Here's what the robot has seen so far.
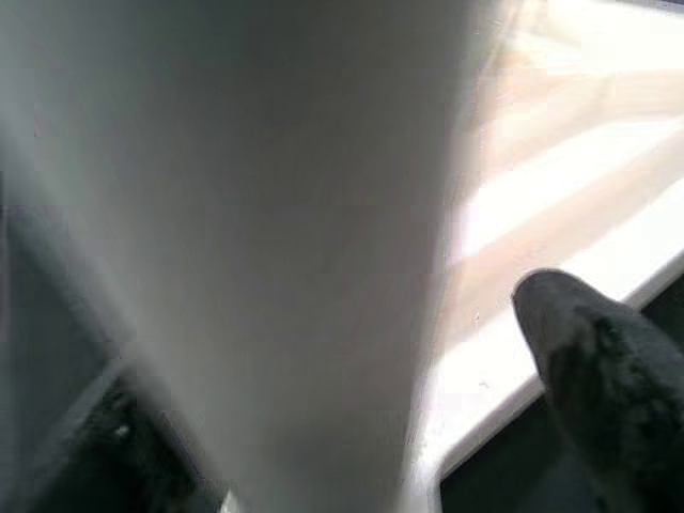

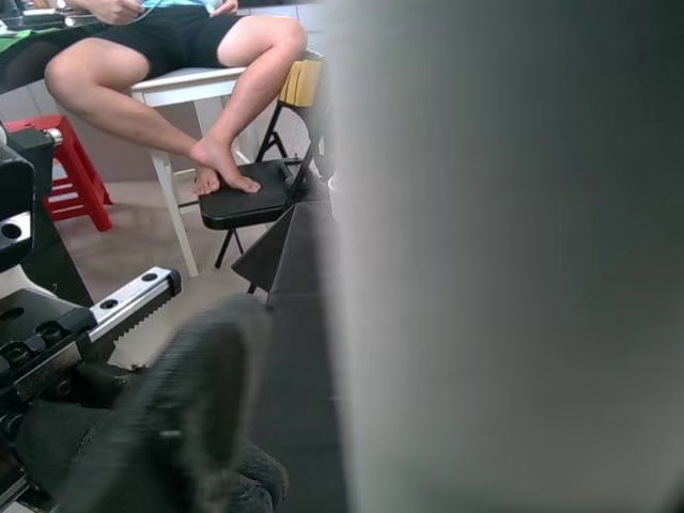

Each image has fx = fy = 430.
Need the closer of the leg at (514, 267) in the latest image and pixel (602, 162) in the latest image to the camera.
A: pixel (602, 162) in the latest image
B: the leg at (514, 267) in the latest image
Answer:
A: pixel (602, 162) in the latest image
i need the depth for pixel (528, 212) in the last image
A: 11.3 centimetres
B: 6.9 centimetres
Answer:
B: 6.9 centimetres
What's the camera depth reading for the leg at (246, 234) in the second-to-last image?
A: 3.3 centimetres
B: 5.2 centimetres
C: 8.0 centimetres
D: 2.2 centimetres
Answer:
B: 5.2 centimetres
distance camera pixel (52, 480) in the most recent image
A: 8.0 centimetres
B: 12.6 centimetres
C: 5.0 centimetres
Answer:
B: 12.6 centimetres
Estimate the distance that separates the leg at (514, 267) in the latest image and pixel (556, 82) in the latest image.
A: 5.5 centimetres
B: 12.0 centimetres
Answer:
A: 5.5 centimetres
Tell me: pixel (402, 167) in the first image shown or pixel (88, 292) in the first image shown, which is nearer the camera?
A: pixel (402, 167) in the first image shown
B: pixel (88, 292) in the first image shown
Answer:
A: pixel (402, 167) in the first image shown
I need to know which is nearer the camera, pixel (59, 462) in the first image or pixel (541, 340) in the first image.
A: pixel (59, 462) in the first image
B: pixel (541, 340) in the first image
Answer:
A: pixel (59, 462) in the first image
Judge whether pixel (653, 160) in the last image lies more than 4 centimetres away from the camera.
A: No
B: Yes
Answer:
B: Yes
